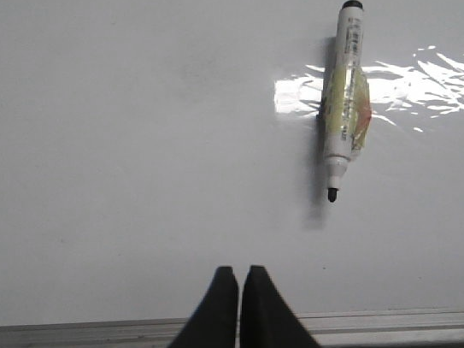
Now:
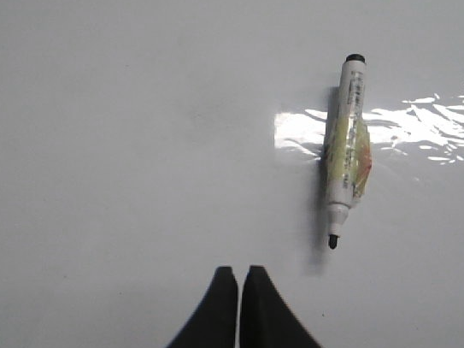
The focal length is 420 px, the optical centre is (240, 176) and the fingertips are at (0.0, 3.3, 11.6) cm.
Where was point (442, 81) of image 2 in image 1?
[444, 28]
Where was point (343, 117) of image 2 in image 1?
[341, 67]
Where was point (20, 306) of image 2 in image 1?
[19, 272]
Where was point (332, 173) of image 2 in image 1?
[331, 126]
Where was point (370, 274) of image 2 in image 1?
[371, 226]
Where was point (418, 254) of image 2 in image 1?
[420, 204]
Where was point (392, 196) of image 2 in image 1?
[393, 147]
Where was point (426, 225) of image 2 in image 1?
[428, 175]
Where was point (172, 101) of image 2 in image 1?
[162, 59]
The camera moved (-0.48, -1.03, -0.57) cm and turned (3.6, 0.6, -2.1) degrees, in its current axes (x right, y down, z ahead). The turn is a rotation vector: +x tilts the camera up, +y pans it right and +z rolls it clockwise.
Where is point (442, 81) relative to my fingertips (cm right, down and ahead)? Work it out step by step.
Match in image 1: (444, 28)
Lens distortion: small
Without the rotation = (444, 28) rotated by (-3.6, -0.6, 2.1) degrees = (439, 65)
Disparity in y = 65 - 81 = -16 px
Pixels from centre = 65 - 176 = -111 px
Depth = (focal length * move down - pixels from centre * move ahead) / disparity = (420 * (-1.03) - (-111) * (-0.57)) / (-16) = (-432.6 - 63.27) / (-16) = -495.87 / (-16) = 31.0 cm
Right of the camera ~ 14.7 cm
Down from the camera ~ -6.9 cm
Offset = (right, down, depth) - fingertips = (14.7, -6.9, 31.0) - (0.0, 3.3, 11.6) = (14.7, -10.2, 19.4) cm
Between the fingers? no
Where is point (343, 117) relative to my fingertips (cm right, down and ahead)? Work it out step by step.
Match in image 1: (341, 67)
Lens distortion: small
Without the rotation = (341, 67) rotated by (-3.6, -0.6, 2.1) degrees = (338, 99)
Disparity in y = 99 - 117 = -18 px
Pixels from centre = 99 - 176 = -77 px
Depth = (focal length * move down - pixels from centre * move ahead) / disparity = (420 * (-1.03) - (-77) * (-0.57)) / (-18) = (-432.6 - 43.89) / (-18) = -476.49 / (-18) = 26.5 cm
Right of the camera = (x - centre x) * depth / focal length = (343 - 240) * 26.5 / 420 = 6.5 cm
Down from the camera = (y - centre y) * depth / focal length = (117 - 176) * 26.5 / 420 = -3.7 cm
Offset = (right, down, depth) - fingertips = (6.5, -3.7, 26.5) - (0.0, 3.3, 11.6) = (6.5, -7.0, 14.9) cm
Between the fingers? no
